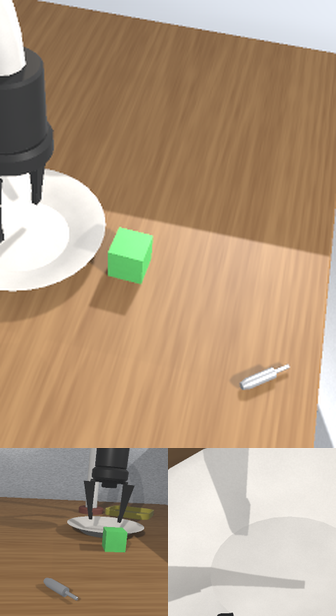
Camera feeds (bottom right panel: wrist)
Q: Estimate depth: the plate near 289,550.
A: 12.3 centimeters
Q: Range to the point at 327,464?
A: 8.3 centimeters
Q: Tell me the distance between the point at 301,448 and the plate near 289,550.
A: 6.0 centimeters
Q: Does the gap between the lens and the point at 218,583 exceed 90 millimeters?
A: Yes
